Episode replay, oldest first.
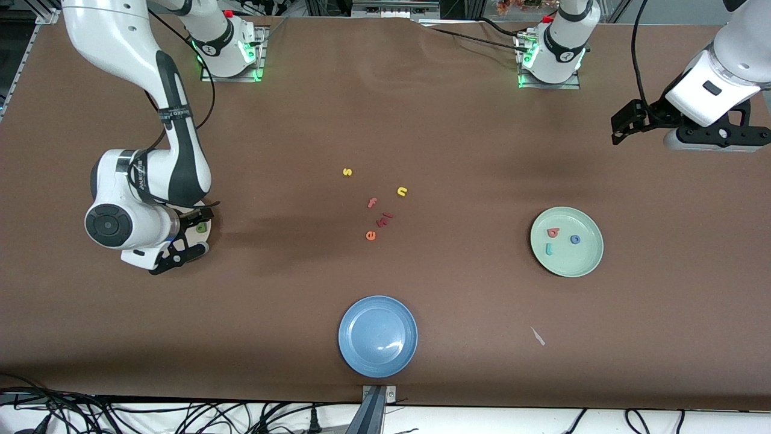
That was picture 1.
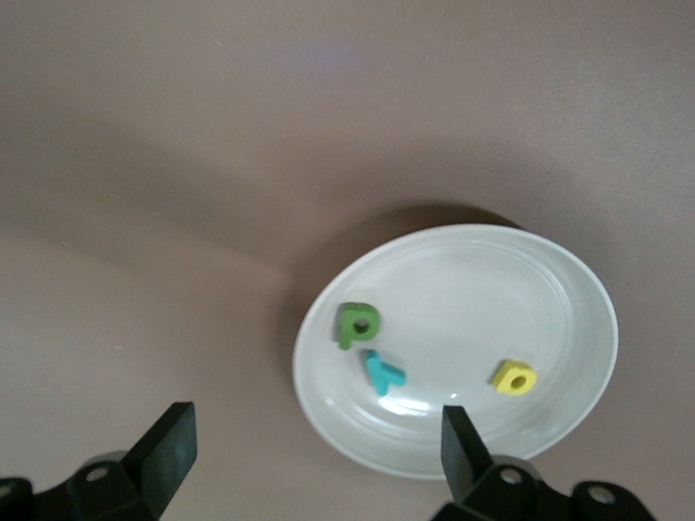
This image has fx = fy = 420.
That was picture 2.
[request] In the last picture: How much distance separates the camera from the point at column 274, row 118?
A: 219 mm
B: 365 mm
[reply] A
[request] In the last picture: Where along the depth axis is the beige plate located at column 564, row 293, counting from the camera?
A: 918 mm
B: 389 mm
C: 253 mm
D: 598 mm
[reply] C
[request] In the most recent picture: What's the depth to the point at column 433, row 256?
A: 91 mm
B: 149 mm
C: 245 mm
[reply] C
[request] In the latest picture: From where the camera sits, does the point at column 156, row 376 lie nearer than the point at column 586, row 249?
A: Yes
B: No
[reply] B
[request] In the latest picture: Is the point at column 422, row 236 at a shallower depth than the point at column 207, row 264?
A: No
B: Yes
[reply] B
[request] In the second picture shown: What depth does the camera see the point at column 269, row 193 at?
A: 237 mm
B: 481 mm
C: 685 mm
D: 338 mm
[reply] A
